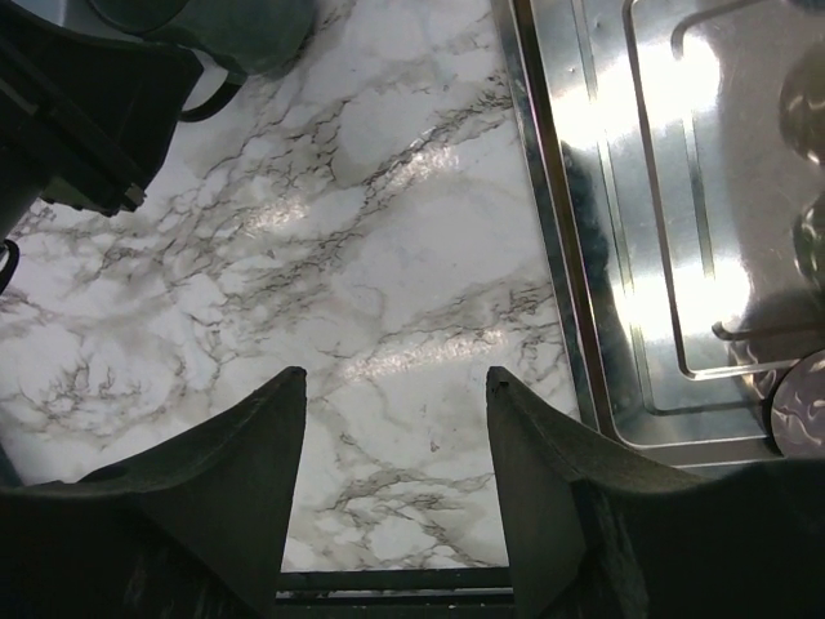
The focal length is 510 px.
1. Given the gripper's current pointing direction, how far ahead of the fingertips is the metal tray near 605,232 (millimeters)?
Roughly 145 millimetres ahead of the tips.
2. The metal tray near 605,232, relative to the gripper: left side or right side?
I'd say right.
